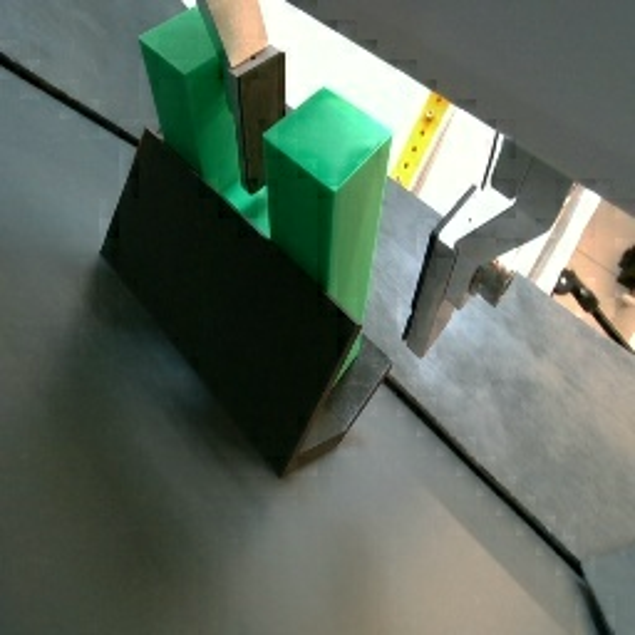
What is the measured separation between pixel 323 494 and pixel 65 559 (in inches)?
3.57

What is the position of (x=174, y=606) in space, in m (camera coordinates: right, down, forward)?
(-0.027, 0.043, 0.077)

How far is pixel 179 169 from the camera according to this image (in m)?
0.161

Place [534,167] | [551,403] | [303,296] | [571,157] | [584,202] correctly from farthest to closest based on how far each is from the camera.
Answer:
[584,202], [551,403], [303,296], [534,167], [571,157]

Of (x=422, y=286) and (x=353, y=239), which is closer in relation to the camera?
(x=422, y=286)

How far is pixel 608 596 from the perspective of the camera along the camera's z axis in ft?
0.777

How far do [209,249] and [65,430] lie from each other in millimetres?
76

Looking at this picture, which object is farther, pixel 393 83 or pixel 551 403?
pixel 393 83

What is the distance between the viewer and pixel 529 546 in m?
0.263

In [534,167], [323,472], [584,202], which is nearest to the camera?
[534,167]

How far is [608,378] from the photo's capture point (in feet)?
1.227

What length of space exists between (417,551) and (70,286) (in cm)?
15.6

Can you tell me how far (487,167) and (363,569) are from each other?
49.3 centimetres

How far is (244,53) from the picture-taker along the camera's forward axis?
0.447 feet

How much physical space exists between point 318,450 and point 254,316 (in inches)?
2.05

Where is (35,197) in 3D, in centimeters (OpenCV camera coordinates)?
(-13.0, -4.4, 18.3)

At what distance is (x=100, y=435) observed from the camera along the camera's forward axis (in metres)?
0.099

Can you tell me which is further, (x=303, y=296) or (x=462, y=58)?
(x=303, y=296)

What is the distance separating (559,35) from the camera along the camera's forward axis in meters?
0.057

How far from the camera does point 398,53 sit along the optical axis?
74 mm

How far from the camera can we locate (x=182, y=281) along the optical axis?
0.521ft

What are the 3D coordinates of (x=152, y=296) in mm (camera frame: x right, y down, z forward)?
(-67, -8, 166)

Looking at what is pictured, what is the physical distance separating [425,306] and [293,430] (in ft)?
0.179
